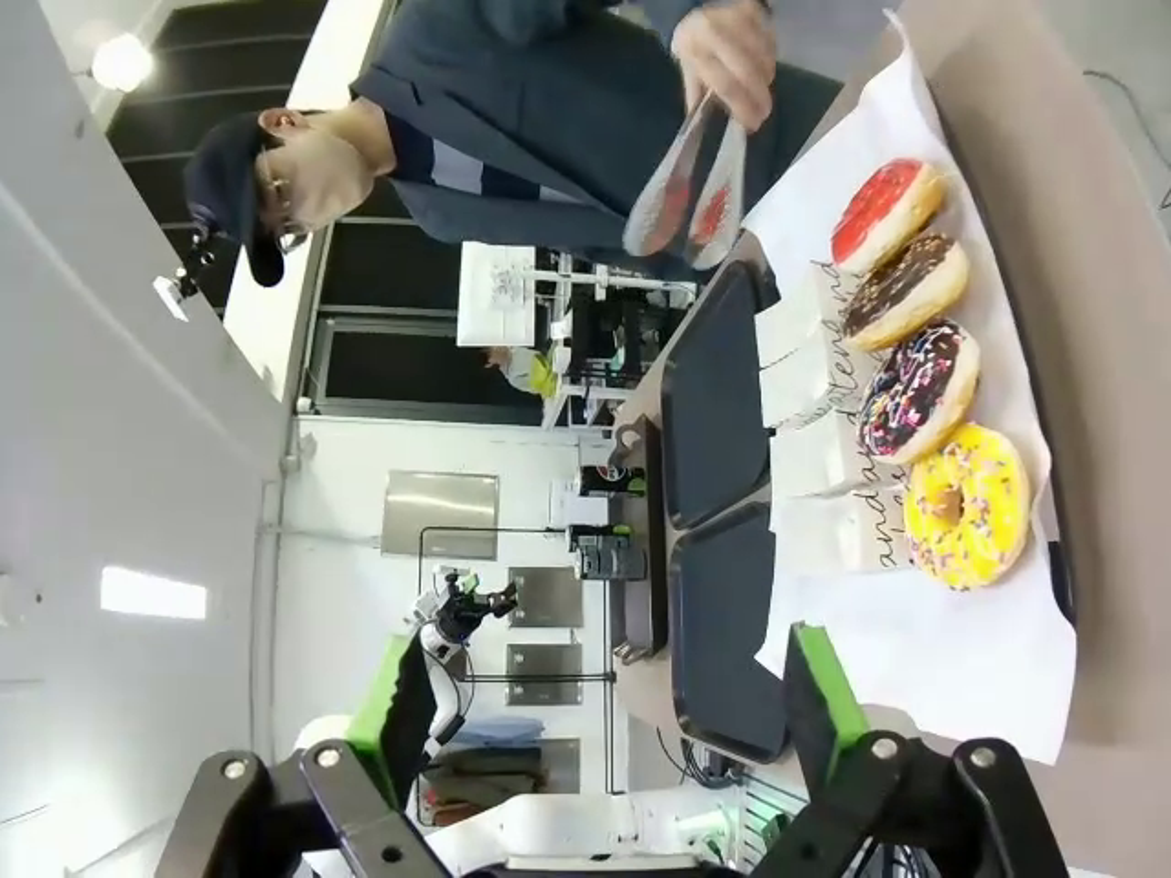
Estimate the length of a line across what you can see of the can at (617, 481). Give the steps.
Physical size: about 11.6 cm
Edges: (575, 481), (644, 481)
Size in pixels = 644 - 575 = 69 px
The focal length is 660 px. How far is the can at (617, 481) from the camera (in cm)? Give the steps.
Distance from the camera = focal length * physical size / size in pixels = 660 * 11.6 / 69 = 111.0 cm
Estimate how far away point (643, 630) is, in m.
1.026
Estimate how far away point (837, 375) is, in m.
0.431
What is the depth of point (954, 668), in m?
0.339
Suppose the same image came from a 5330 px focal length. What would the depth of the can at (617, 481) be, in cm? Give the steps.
Distance from the camera = focal length * physical size / size in pixels = 5330 * 11.6 / 69 = 896.1 cm
